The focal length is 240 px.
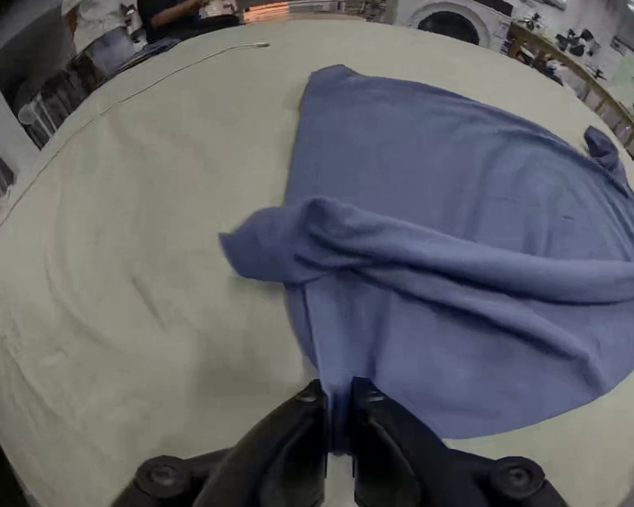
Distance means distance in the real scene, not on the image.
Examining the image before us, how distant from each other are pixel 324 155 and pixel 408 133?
72 millimetres

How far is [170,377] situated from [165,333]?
2.8cm

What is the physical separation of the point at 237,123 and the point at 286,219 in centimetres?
13.7

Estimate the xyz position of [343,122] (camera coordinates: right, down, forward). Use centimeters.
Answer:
(2.1, -11.5, 18.6)

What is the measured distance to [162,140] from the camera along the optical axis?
0.682 feet

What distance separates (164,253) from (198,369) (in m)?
0.082

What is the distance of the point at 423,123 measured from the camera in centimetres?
17.4

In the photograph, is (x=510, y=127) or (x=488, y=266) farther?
(x=510, y=127)

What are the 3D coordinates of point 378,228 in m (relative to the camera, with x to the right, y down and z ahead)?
(0.038, -0.016, 0.145)

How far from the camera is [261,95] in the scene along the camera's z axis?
22.8 cm

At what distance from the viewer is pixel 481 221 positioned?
0.507 feet

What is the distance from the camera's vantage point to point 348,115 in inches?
7.23

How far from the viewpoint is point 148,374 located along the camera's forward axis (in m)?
0.113

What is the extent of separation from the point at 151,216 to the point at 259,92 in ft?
0.596

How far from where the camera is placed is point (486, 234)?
5.95 inches

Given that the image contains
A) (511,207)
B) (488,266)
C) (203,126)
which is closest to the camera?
(488,266)

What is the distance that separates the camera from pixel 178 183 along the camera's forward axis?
173mm

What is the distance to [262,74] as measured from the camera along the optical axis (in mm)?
260

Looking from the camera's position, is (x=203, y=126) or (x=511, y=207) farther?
(x=203, y=126)

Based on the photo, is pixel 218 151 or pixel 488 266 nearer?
pixel 488 266

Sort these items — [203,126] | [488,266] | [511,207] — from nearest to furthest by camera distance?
[488,266]
[511,207]
[203,126]

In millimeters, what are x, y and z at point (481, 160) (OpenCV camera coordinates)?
(150, -91, 175)

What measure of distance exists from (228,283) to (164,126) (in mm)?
233
